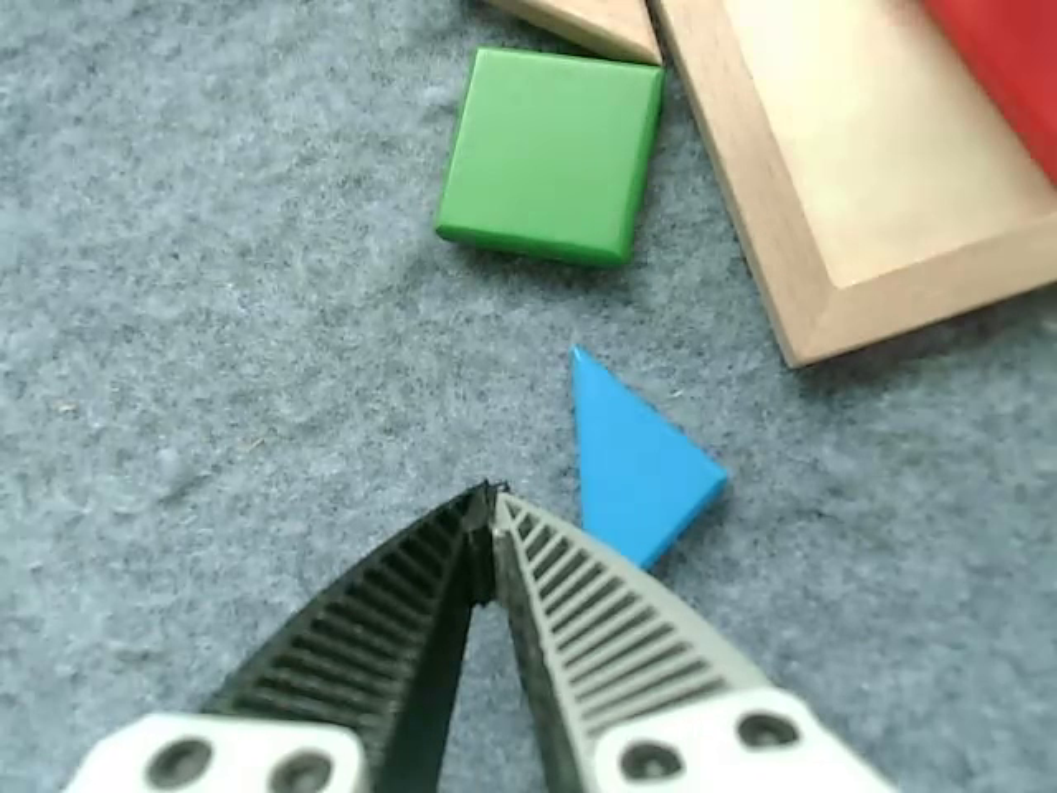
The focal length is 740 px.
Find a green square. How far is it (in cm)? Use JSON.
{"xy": [554, 152], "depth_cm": 13.2}
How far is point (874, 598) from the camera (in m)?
0.127
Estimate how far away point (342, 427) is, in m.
0.145
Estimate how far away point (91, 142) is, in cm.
15.9
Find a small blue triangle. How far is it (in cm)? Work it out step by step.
Position in the image: (636, 465)
Edges: (580, 498), (653, 410)
Size in pixels = √((653 − 580)² + (498 − 410)²) = 114 px
Real size ≈ 1.9 cm
Distance = focal length × real size ÷ size in pixels = 740 × 1.9 ÷ 114 = 12.3 cm
